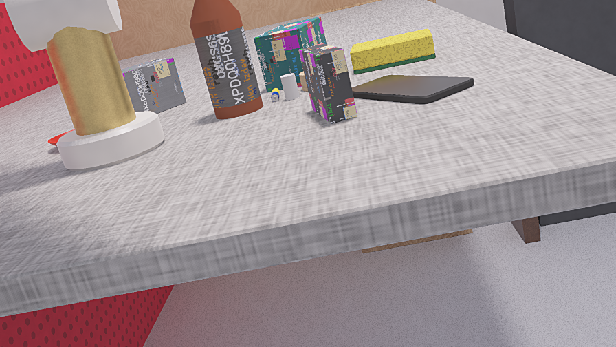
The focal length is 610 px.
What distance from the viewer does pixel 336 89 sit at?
0.617 meters

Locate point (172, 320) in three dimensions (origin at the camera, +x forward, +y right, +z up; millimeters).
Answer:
(2292, -505, -548)

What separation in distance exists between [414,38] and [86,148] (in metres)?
0.449

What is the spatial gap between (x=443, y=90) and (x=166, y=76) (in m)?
0.486

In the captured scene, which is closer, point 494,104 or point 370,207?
point 370,207

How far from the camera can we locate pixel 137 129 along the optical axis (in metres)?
0.682

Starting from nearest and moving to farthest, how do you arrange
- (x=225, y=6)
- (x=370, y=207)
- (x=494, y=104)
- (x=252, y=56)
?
(x=370, y=207), (x=494, y=104), (x=225, y=6), (x=252, y=56)

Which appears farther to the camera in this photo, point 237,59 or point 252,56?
point 252,56

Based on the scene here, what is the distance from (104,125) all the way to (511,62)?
467 millimetres

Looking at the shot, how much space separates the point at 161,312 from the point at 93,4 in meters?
1.906

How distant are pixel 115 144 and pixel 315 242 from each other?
0.349 meters

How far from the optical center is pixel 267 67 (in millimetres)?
875

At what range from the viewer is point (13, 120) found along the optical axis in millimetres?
1290

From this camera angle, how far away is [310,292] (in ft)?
7.381

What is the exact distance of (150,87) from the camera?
36.49 inches

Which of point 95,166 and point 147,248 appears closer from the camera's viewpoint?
point 147,248

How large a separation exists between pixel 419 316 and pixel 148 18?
142.5cm

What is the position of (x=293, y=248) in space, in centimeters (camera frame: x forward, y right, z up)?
(40.9, -1.0, -5.0)

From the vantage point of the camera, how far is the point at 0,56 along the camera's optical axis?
5.434ft

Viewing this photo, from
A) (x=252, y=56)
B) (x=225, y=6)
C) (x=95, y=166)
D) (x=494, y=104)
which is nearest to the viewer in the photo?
(x=494, y=104)

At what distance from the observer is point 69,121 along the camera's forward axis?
42.44 inches

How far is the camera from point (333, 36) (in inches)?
54.58

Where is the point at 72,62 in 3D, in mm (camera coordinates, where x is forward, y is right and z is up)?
(663, -254, 120)
